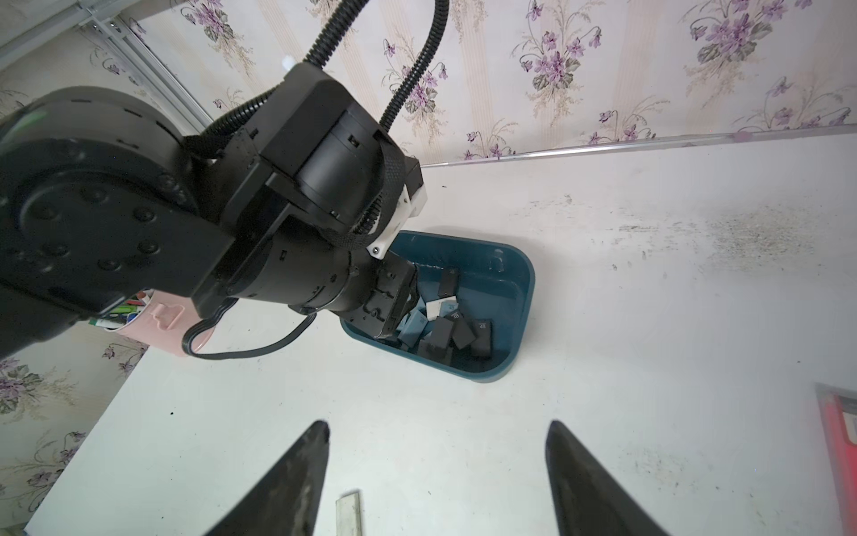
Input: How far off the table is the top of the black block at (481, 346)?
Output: Approximately 16 millimeters
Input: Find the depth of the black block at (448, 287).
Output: Approximately 441 millimeters
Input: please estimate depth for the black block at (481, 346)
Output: Approximately 379 millimeters
